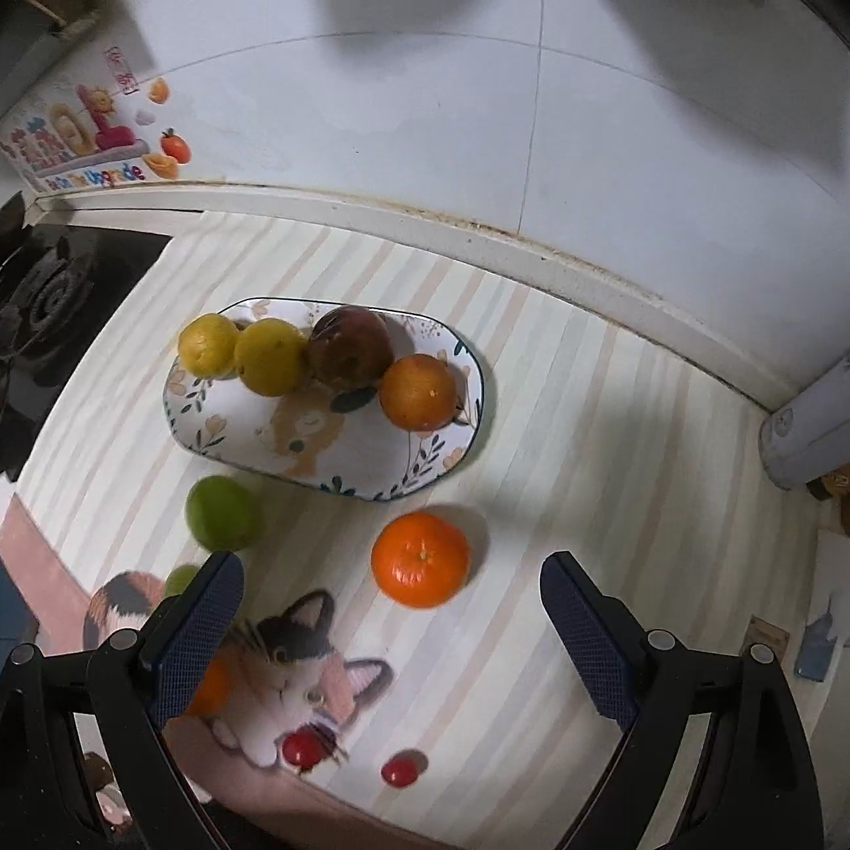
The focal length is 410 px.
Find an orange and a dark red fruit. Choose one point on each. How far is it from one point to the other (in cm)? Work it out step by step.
Orange: pixel (418, 391), depth ≈ 26.6 cm
Dark red fruit: pixel (351, 357), depth ≈ 28.1 cm
Gap in the image plane ≈ 5.3 cm
Depth gap = 28.1 - 26.6 = 1.5 cm
Distance = √(gap in the image plane² + depth gap²) = √(5.3² + 1.5²) = 5.5 cm
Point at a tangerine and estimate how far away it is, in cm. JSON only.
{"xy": [420, 560], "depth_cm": 23.8}
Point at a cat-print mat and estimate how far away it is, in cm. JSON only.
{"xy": [289, 661], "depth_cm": 26.7}
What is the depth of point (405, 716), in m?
0.24
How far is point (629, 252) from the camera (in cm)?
26.8
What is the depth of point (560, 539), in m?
0.28
